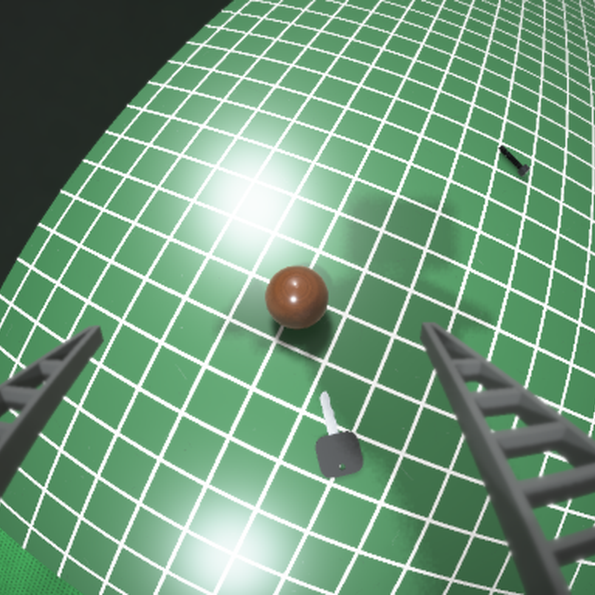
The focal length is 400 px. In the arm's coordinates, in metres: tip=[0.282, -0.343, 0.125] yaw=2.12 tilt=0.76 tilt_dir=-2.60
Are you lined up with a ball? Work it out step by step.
Ball: at (296, 296)
Going straight down, the gripper lands at: (282, 388)
Offset right in the picture: about 0.010 m
Offset up in the picture: about 0.049 m
Picture right, in the arm's axes = (cos(yaw), sin(yaw)) = (cos(2.12), sin(2.12)) = (-0.522, 0.853)
Picture up, in the arm's axes = (-sin(yaw), cos(yaw)) = (-0.853, -0.522)
Move = offset right * picture right + offset up * picture up = 0.010 * (-0.522, 0.853) + 0.049 * (-0.853, -0.522) = (-0.047, -0.017) m
New position = tip + move = (0.282, -0.343) + (-0.047, -0.017) = (0.235, -0.360) m
Length of the move = sqrt((-0.047)^2 + (-0.017)^2) = 0.050 m
Lined up (within 0.02 m)? 0.050 >= 0.02, so no
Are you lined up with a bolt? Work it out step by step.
Bolt: at (515, 161)
Going straight down, the gripper lands at: (282, 388)
Offset right in the picture: about 0.200 m
Offset up in the picture: about 0.181 m
Picture right, in the arm's axes = (cos(yaw), sin(yaw)) = (cos(2.12), sin(2.12)) = (-0.522, 0.853)
Picture up, in the arm's axes = (-sin(yaw), cos(yaw)) = (-0.853, -0.522)
Move = offset right * picture right + offset up * picture up = 0.200 * (-0.522, 0.853) + 0.181 * (-0.853, -0.522) = (-0.259, 0.076) m
New position = tip + move = (0.282, -0.343) + (-0.259, 0.076) = (0.023, -0.267) m
Length of the move = sqrt((-0.259)^2 + 0.076^2) = 0.270 m
Lined up (within 0.02 m)? 0.270 >= 0.02, so no
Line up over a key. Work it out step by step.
Key: at (337, 447)
Going straight down, the gripper lands at: (282, 388)
Offset right in the picture: about 0.033 m
Offset up in the picture: about -0.038 m
Picture right, in the arm's axes = (cos(yaw), sin(yaw)) = (cos(2.12), sin(2.12)) = (-0.522, 0.853)
Picture up, in the arm's axes = (-sin(yaw), cos(yaw)) = (-0.853, -0.522)
Move = offset right * picture right + offset up * picture up = 0.033 * (-0.522, 0.853) + (-0.038) * (-0.853, -0.522) = (0.015, 0.048) m
New position = tip + move = (0.282, -0.343) + (0.015, 0.048) = (0.297, -0.295) m
Length of the move = sqrt(0.015^2 + 0.048^2) = 0.050 m
Already lined up (within 0.02 m)? 0.050 >= 0.02, so no
